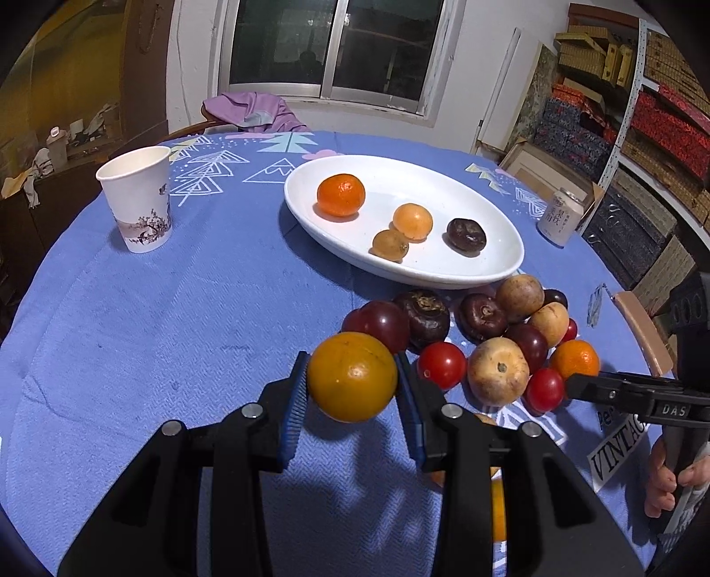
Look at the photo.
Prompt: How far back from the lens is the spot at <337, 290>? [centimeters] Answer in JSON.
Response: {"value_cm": 20.7}

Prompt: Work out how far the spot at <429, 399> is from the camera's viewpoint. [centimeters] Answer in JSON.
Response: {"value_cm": 8.5}

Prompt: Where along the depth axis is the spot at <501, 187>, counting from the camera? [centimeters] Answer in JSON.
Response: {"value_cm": 48.8}

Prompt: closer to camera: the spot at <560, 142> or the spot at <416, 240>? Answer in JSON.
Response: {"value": "spot at <416, 240>"}

